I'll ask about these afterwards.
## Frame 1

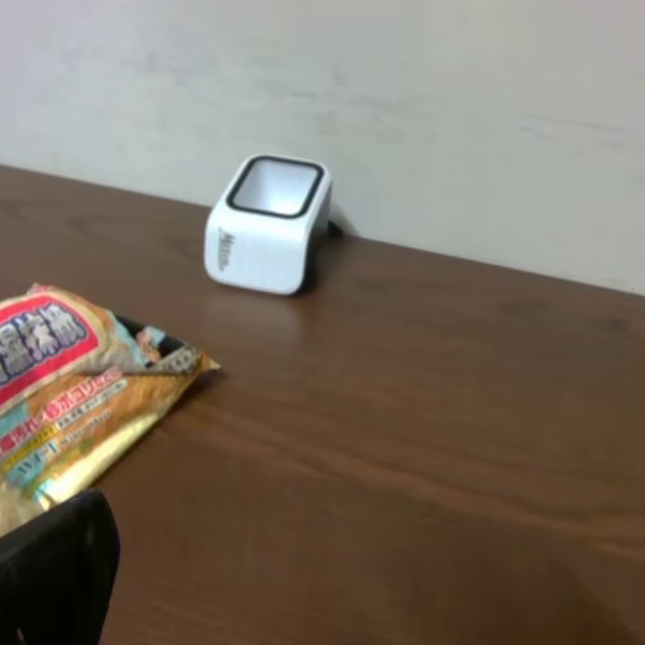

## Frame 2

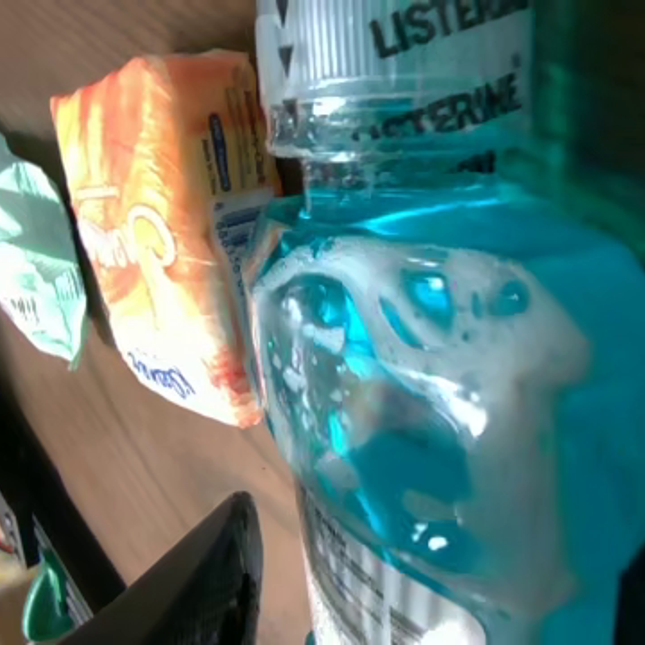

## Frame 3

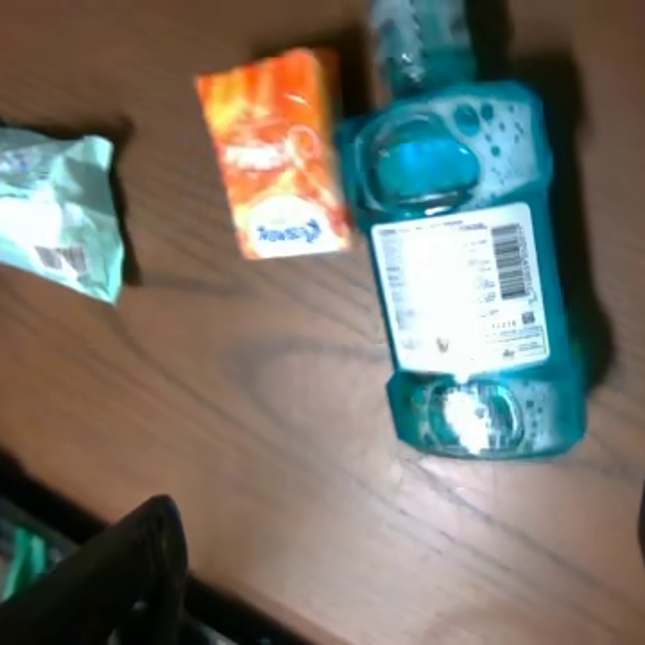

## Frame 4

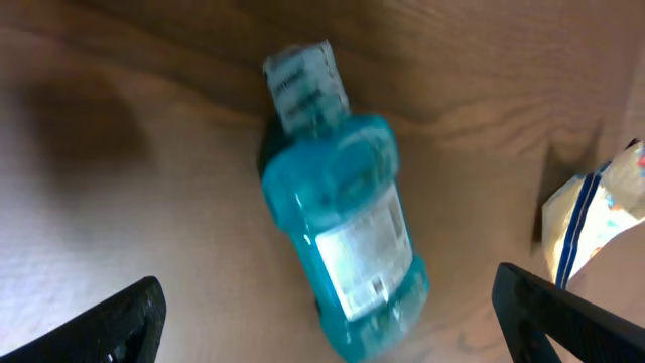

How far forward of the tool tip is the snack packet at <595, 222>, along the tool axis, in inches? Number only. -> 8.5
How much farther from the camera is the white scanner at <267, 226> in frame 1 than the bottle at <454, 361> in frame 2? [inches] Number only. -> 16.2
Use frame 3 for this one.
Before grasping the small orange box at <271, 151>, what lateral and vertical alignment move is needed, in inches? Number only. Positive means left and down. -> (1.8, -1.5)
